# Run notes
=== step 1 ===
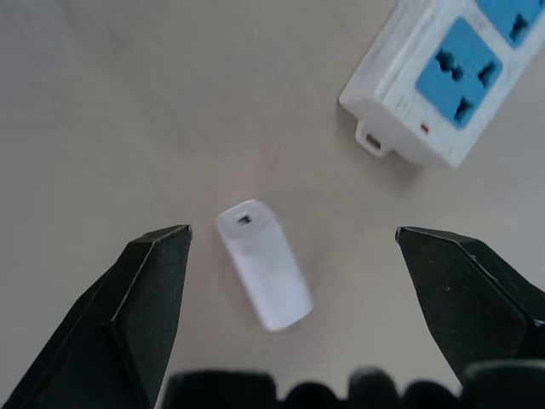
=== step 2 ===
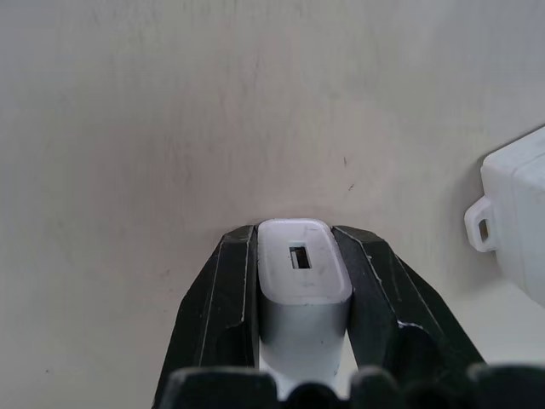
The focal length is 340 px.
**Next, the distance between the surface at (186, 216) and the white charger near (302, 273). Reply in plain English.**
From the surface at (186, 216) to the white charger near (302, 273) it is 3.9cm.

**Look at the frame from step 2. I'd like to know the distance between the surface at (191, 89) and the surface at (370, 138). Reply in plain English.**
Taking depth into account, the surface at (191, 89) and the surface at (370, 138) are 5.2cm apart.

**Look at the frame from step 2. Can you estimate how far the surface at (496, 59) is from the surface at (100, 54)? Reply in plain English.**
The actual distance between the surface at (100, 54) and the surface at (496, 59) is close to 10.6cm.

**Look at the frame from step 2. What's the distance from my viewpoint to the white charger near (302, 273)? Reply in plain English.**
The estimated depth of the white charger near (302, 273) from the camera is 8.3cm.

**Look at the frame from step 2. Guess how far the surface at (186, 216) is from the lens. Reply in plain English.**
The depth of the surface at (186, 216) is 10.0cm.

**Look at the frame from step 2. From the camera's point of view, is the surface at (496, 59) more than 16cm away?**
Nope

